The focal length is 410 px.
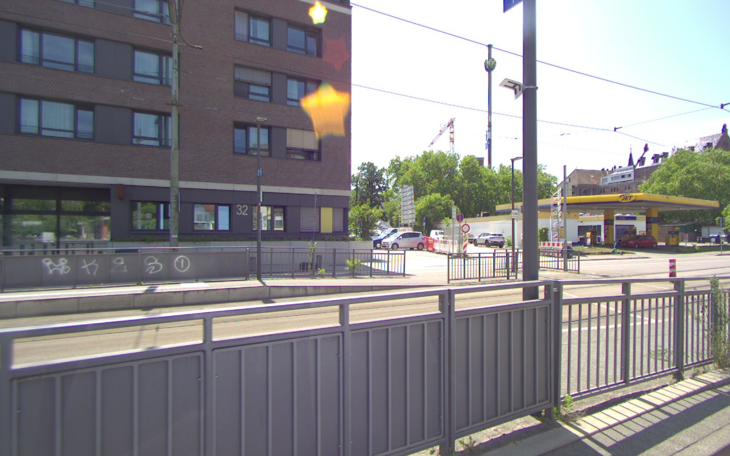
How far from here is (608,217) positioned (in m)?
58.7

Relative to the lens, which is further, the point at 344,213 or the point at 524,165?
the point at 344,213

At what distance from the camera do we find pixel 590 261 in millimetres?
20981

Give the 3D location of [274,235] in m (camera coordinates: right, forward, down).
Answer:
(-4.76, 21.62, 0.39)

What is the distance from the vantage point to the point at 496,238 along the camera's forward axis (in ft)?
144

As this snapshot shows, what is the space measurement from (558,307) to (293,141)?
705 inches

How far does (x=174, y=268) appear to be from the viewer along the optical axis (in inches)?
451

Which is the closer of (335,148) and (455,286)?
(455,286)

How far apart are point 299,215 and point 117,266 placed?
13039 mm

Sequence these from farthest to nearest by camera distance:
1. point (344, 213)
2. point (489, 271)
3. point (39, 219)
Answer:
point (344, 213)
point (39, 219)
point (489, 271)

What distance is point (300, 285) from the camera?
10885 millimetres

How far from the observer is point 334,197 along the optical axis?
79.9 ft

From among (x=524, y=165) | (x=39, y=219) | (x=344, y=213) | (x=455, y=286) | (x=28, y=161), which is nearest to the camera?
(x=524, y=165)

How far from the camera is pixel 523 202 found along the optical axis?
302 cm

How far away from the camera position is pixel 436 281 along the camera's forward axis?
513 inches

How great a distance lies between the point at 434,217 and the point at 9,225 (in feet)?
200

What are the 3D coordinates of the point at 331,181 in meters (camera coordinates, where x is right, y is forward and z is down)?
(-1.94, 24.14, -2.58)

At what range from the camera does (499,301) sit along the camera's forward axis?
941 cm

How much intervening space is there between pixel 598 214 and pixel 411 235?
48536mm

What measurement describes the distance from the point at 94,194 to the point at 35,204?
2377 mm

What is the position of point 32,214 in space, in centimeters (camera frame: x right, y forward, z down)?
(-1580, 1953, -62)

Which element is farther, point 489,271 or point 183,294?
point 489,271

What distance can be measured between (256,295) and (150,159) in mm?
12981
